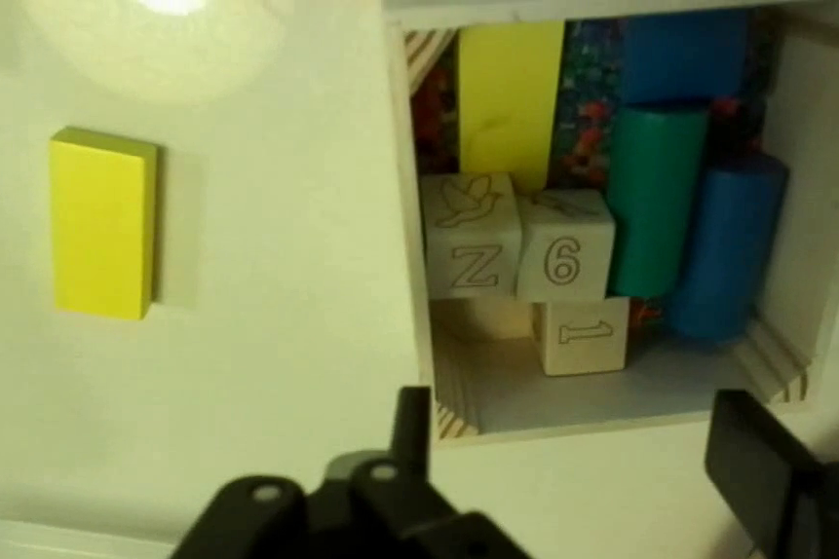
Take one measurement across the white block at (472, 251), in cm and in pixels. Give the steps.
Actual size ≈ 4.0 cm
Endpoints: (468, 173), (475, 296)
Size in the image = √((475 - 468)² + (296 - 173)²) = 123 px
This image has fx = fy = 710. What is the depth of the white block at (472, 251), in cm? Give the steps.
Distance = focal length · actual size / size in the image = 710 · 4.0 / 123 = 23.1 cm
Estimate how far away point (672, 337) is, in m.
0.26
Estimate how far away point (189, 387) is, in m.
0.28
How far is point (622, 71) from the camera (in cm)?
22.0
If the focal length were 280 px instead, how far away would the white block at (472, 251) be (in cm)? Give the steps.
Distance = focal length · actual size / size in the image = 280 · 4.0 / 123 = 9.1 cm
